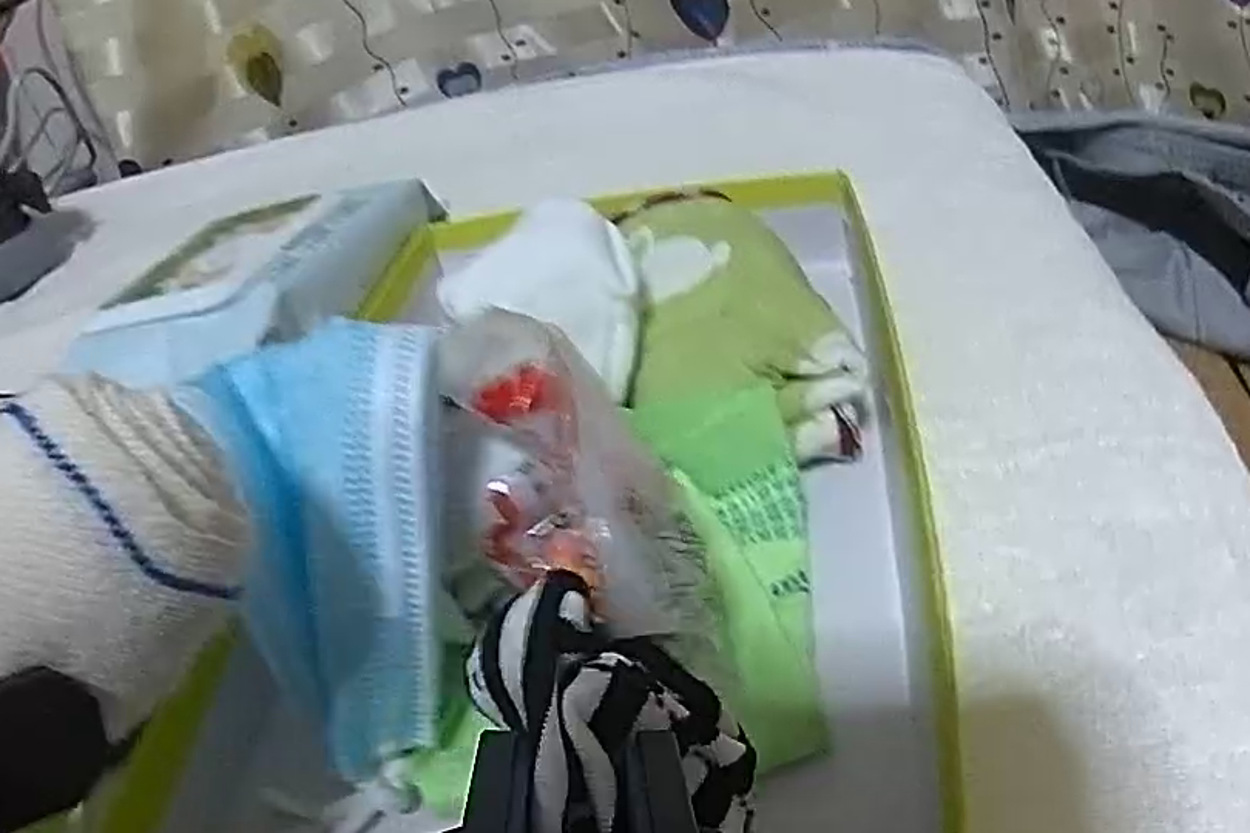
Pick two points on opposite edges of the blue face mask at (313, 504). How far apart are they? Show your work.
Real size ≈ 6.7 cm
Endpoints: (312, 332), (315, 721)
Size in the image = √((315 − 312)² + (721 − 332)²) = 389 px
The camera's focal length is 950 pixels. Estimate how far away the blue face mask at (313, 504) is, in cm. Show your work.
Distance = focal length × real size / size in the image = 950 × 6.7 / 389 = 16.4 cm
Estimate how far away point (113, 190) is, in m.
0.642
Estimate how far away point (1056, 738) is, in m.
0.165
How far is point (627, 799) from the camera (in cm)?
10.8
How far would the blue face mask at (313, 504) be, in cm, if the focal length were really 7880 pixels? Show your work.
Distance = focal length × real size / size in the image = 7880 × 6.7 / 389 = 135.7 cm
